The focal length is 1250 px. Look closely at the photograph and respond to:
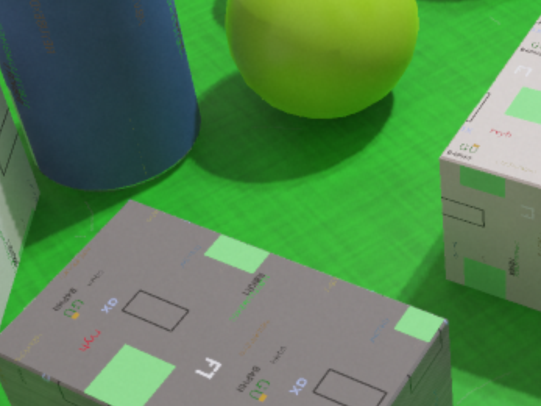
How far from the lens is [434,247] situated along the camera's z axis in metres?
0.478

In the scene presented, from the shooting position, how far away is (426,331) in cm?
35.6

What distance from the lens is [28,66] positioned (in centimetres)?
48.2

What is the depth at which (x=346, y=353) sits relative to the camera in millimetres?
354

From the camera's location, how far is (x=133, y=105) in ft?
1.628

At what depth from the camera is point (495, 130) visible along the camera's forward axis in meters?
0.428

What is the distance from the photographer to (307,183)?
51.4cm

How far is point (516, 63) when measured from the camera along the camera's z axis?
0.452 metres
